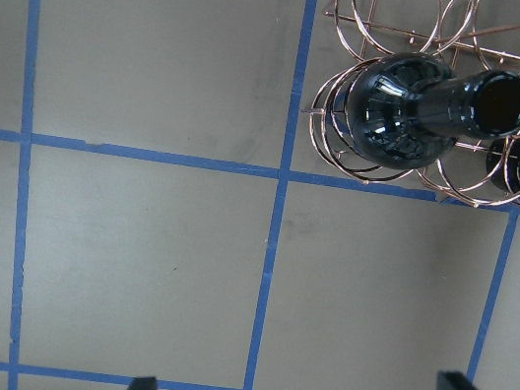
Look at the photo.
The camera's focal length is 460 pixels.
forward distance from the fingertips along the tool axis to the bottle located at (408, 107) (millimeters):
110
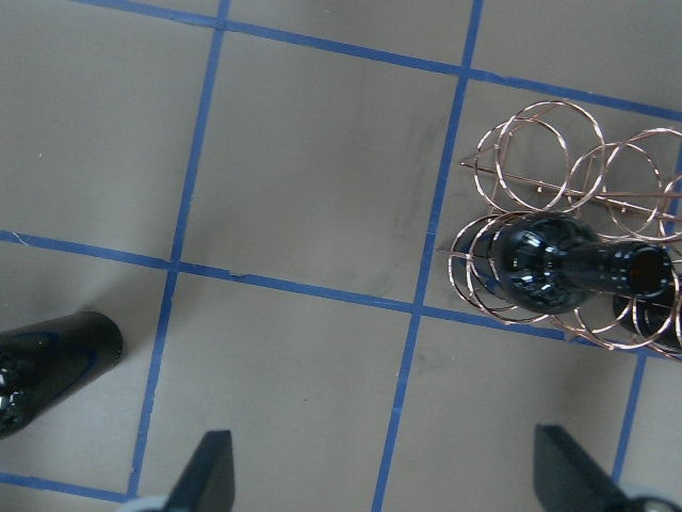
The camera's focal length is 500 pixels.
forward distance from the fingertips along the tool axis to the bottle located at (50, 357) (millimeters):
202
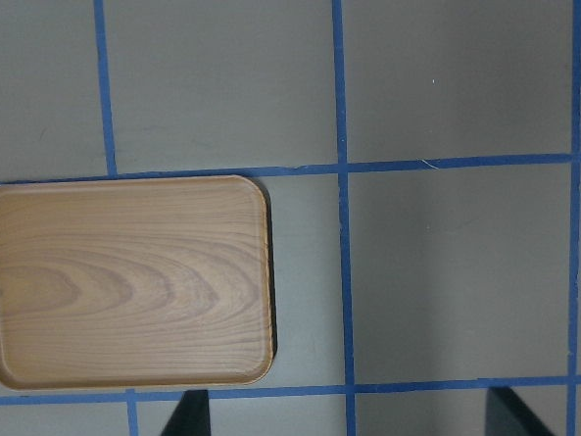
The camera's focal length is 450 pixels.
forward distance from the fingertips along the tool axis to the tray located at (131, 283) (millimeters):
328
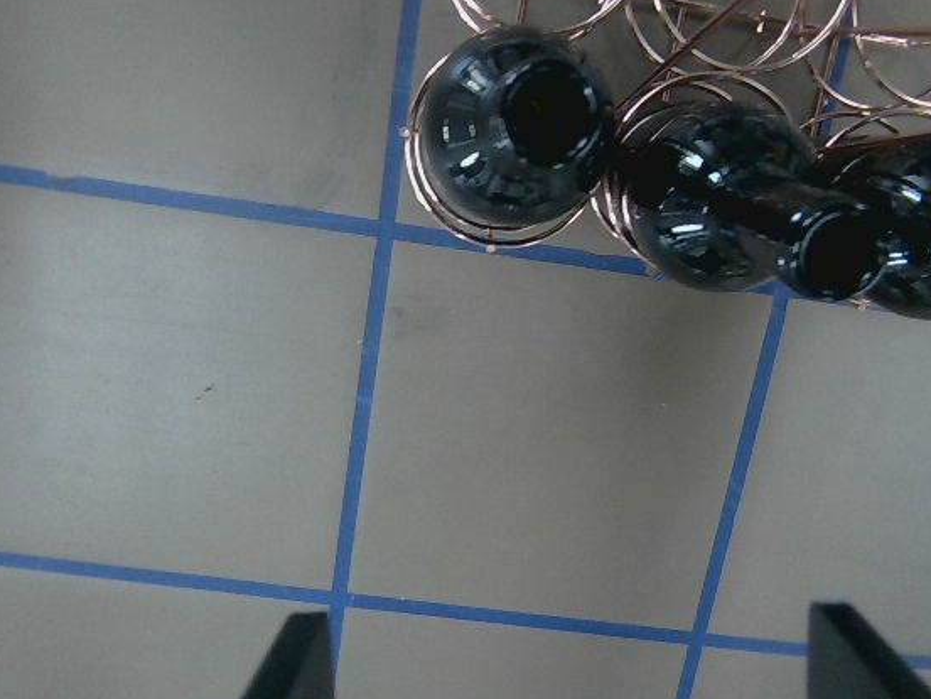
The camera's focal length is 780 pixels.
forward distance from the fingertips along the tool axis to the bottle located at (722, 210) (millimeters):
113
